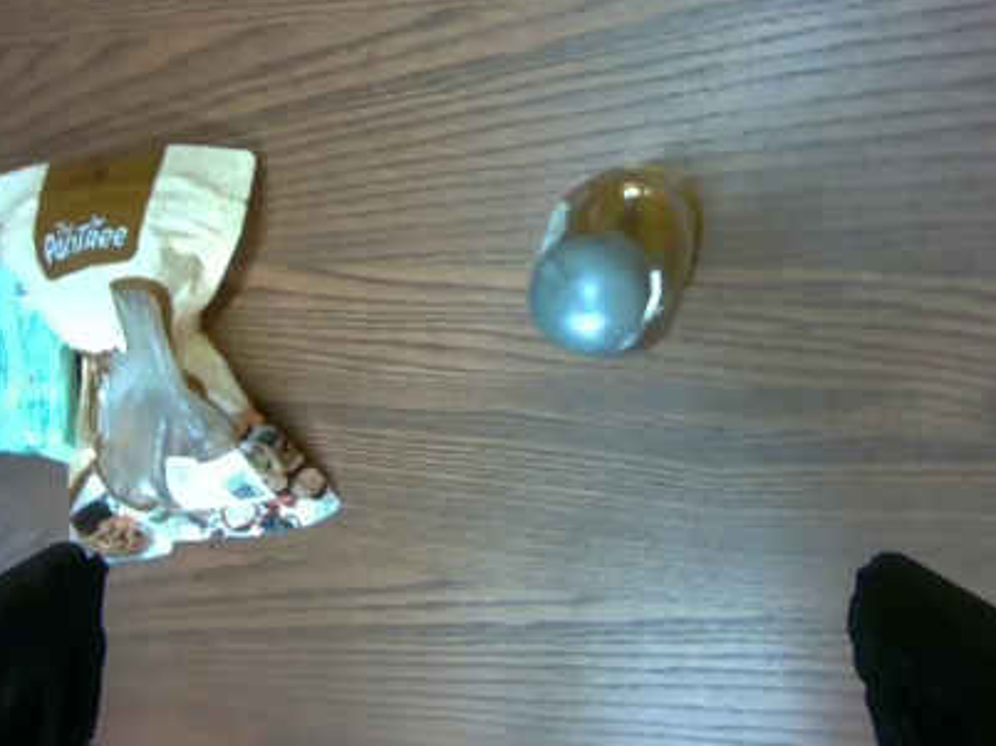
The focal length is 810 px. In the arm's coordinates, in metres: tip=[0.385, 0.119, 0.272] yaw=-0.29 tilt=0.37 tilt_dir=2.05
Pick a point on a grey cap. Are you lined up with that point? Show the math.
Grey cap: pixel (590, 288)
Going straight down, the gripper lands at: (617, 361)
Error right in the image ≈ -0.007 m
Error up in the image ≈ 0.020 m
Image right, in the arm's axes = (cos(yaw), sin(yaw)) = (cos(-0.29), sin(-0.29)) = (0.958, -0.286)
Image up, in the arm's axes = (-sin(yaw), cos(yaw)) = (0.286, 0.958)
Move = error right * image right + error up * image up = -0.007 * (0.958, -0.286) + 0.020 * (0.286, 0.958) = (-0.001, 0.021) m
Goal = tip + move = (0.385, 0.119) + (-0.001, 0.021) = (0.384, 0.140) m
Distance to move = sqrt((-0.001)^2 + 0.021^2) = 0.021 m
Lined up (within 0.02 m)? 0.021 >= 0.02, so no
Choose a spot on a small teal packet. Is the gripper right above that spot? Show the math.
Small teal packet: pixel (18, 363)
Going straight down, the gripper lands at: (617, 361)
Error right in the image ≈ -0.343 m
Error up in the image ≈ -0.060 m
Image right, in the arm's axes = (cos(yaw), sin(yaw)) = (cos(-0.29), sin(-0.29)) = (0.958, -0.286)
Image up, in the arm's axes = (-sin(yaw), cos(yaw)) = (0.286, 0.958)
Move = error right * image right + error up * image up = -0.343 * (0.958, -0.286) + (-0.060) * (0.286, 0.958) = (-0.346, 0.041) m
Goal = tip + move = (0.385, 0.119) + (-0.346, 0.041) = (0.039, 0.160) m
Distance to move = sqrt((-0.346)^2 + 0.041^2) = 0.348 m
Lined up (within 0.02 m)? 0.348 >= 0.02, so no
